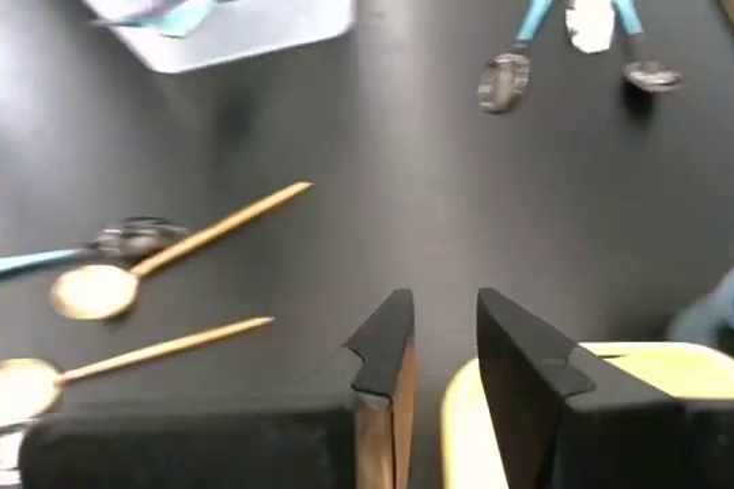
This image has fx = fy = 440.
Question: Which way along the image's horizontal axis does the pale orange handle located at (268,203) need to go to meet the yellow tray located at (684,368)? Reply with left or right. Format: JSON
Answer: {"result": "right"}

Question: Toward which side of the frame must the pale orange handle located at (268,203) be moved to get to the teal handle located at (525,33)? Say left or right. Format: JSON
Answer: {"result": "right"}

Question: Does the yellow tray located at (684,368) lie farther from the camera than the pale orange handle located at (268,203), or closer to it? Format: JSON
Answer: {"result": "closer"}

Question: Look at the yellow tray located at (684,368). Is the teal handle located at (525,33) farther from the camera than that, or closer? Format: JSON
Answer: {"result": "farther"}

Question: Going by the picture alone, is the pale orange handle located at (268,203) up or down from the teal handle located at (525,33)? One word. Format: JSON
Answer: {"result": "down"}

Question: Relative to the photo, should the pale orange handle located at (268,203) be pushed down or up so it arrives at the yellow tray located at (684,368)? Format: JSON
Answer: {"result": "down"}

